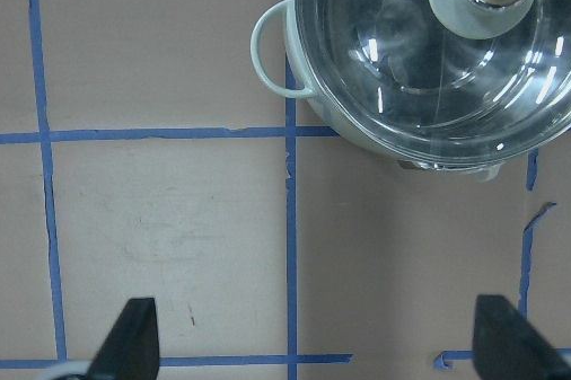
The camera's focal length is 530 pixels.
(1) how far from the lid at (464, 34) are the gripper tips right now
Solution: 9.7 in.
